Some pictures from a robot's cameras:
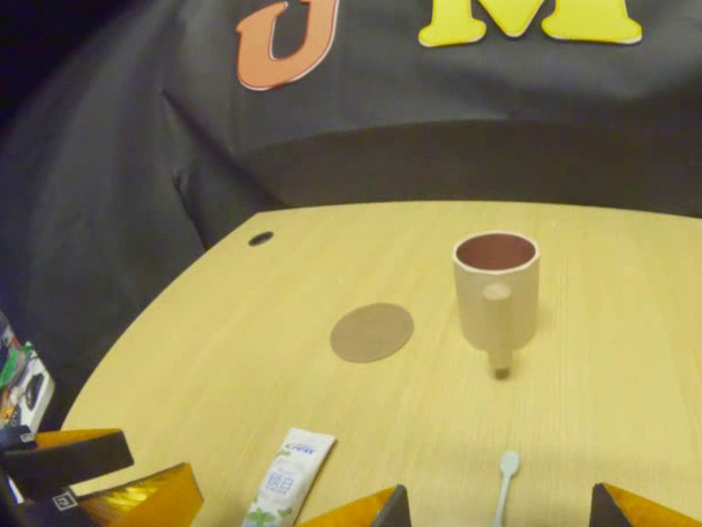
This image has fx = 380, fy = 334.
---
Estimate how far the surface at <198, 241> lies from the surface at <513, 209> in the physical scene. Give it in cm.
approximately 81.2 cm

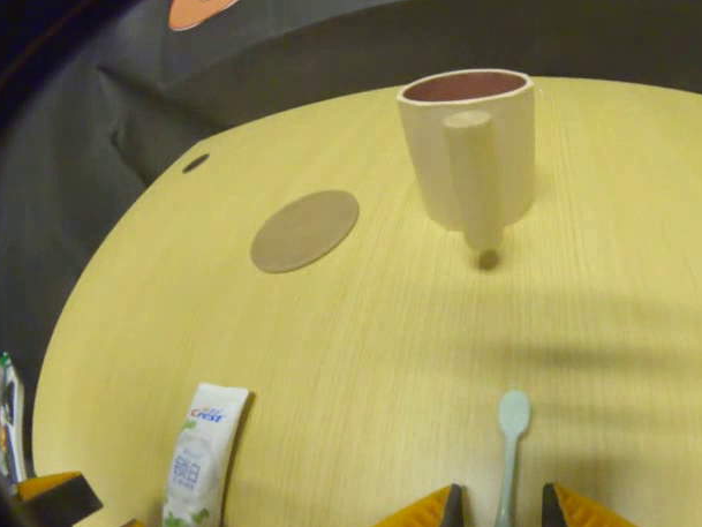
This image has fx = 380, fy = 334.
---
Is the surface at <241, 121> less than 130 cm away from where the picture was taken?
yes

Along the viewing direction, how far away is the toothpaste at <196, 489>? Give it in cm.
approximately 16.3 cm

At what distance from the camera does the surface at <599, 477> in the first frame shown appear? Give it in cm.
approximately 17.3 cm

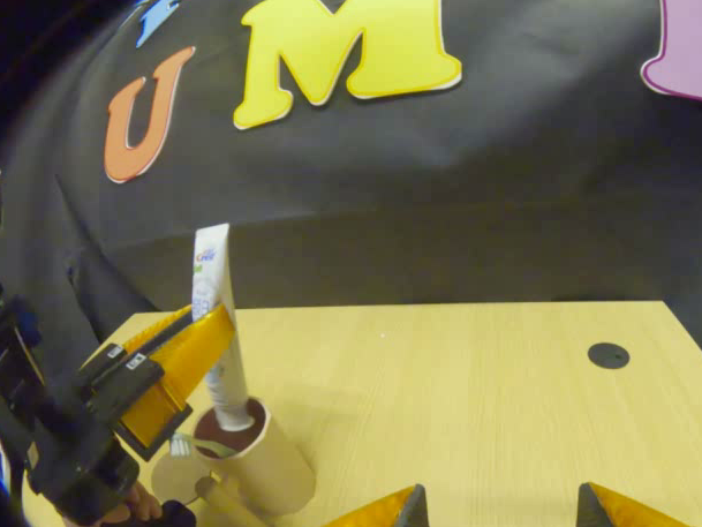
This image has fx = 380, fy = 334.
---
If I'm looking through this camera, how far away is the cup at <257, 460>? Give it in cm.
approximately 23.4 cm

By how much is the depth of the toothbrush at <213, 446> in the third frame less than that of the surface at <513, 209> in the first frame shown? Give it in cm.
35.5 cm

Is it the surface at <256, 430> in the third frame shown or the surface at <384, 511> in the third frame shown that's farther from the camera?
the surface at <256, 430> in the third frame shown

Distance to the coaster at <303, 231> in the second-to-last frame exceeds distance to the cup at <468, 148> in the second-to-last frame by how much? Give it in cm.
approximately 14.3 cm

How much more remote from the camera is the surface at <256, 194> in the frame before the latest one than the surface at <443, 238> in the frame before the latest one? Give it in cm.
approximately 15.8 cm

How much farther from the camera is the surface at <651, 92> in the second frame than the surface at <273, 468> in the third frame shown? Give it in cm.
11.1 cm

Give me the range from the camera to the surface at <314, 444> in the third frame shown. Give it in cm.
approximately 31.9 cm

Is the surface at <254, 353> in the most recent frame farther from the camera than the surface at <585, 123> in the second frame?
yes

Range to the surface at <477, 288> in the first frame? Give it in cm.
approximately 28.8 cm

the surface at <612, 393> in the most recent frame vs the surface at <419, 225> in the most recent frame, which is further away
the surface at <419, 225> in the most recent frame

